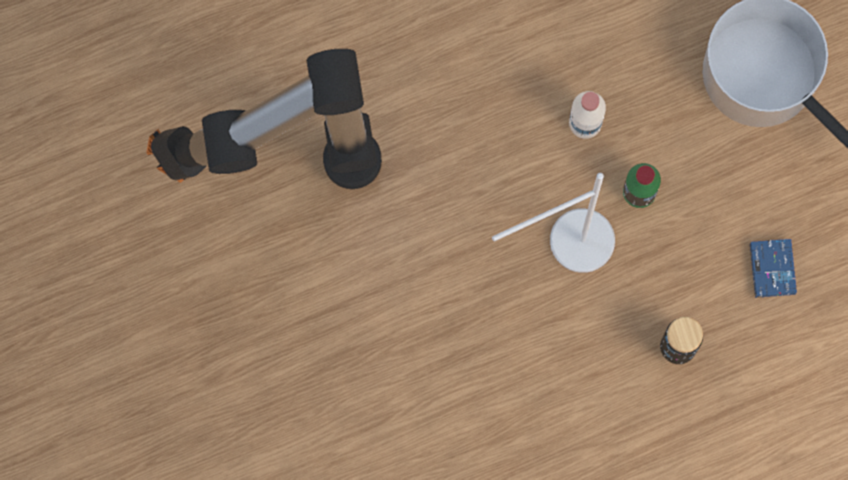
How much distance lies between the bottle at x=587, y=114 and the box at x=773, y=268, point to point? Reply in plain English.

The straight-line distance between the bottle at x=587, y=114 and the box at x=773, y=268 is 41 centimeters.

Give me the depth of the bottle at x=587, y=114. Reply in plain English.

Measured from the camera, the bottle at x=587, y=114 is 422 centimeters away.

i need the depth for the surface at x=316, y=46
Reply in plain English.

The depth of the surface at x=316, y=46 is 438 centimeters.

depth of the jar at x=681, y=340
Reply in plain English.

The camera is separated from the jar at x=681, y=340 by 414 centimeters.

